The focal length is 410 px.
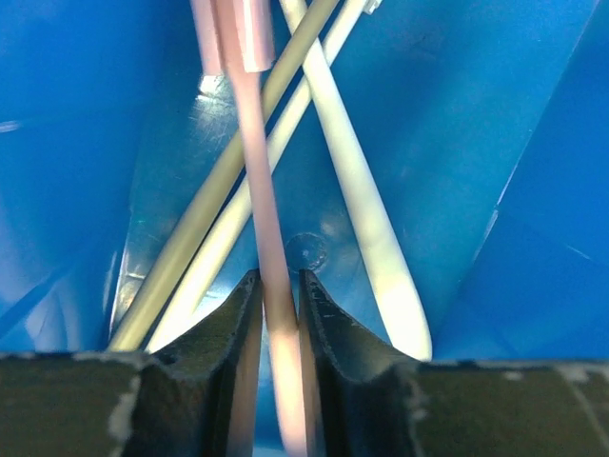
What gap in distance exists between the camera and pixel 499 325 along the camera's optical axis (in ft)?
0.451

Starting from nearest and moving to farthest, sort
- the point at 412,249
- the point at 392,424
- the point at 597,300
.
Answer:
the point at 392,424, the point at 597,300, the point at 412,249

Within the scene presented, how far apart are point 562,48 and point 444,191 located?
5.8 cm

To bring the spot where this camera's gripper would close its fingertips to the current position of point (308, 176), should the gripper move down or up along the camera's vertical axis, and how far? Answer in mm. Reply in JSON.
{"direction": "up", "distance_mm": 37}

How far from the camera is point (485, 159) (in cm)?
14.5

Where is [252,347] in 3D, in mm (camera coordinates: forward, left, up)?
(95, 12, -28)

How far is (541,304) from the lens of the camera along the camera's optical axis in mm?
124

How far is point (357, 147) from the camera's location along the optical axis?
129 mm

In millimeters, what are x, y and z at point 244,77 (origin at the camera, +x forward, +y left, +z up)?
(102, 15, 38)

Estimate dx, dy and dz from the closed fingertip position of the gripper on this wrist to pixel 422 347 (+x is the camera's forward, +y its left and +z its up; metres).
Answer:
(0.006, -0.053, -0.025)

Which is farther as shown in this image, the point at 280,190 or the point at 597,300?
the point at 280,190

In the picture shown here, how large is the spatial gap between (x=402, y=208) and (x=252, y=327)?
0.075 meters

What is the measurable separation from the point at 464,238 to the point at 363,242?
0.041m

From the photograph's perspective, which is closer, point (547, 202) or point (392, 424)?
point (392, 424)

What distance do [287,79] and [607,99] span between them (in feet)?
0.302

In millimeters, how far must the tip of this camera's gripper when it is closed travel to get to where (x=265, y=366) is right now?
40

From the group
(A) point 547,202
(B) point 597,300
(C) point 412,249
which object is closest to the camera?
(B) point 597,300

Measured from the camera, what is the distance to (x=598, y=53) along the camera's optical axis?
0.128 meters

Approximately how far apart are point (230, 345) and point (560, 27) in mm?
140

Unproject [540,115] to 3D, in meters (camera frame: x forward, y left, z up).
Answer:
(0.142, -0.080, 0.038)

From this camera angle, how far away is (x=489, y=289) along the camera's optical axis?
0.146 meters

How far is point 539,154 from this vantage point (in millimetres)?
140

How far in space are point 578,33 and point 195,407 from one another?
0.157 meters

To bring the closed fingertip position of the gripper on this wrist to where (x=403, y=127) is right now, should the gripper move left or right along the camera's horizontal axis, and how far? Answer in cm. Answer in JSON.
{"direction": "right", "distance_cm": 4.2}

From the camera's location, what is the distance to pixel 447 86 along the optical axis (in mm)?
135

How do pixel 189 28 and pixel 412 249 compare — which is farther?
pixel 412 249

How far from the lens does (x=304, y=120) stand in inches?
5.22
